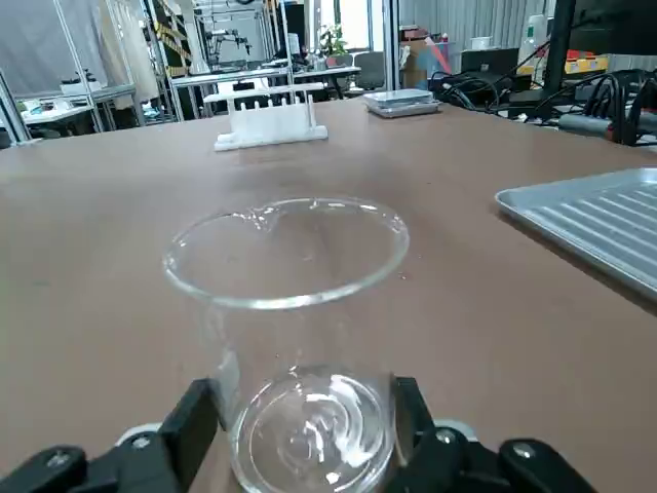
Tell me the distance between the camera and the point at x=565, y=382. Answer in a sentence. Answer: That's 0.187 metres.
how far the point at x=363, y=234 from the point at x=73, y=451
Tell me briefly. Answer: Roughly 0.270 metres in a straight line.
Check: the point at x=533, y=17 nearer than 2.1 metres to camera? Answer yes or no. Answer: Yes.
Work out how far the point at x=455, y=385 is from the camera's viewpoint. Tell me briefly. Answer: 0.193 metres or so.
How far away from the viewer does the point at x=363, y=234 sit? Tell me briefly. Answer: About 0.345 metres.
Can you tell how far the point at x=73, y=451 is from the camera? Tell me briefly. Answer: Estimated at 0.099 metres.
